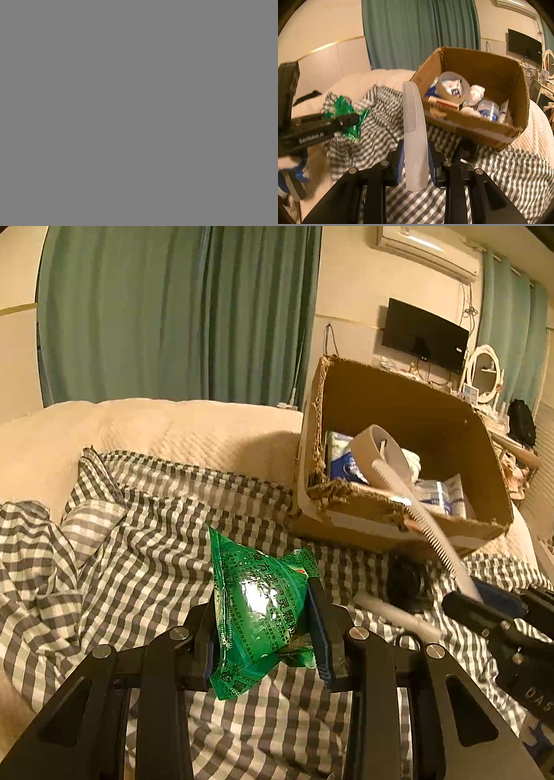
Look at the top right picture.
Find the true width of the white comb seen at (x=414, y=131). 26 millimetres
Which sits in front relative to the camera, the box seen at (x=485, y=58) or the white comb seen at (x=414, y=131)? the white comb
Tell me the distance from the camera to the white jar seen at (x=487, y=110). 209 millimetres
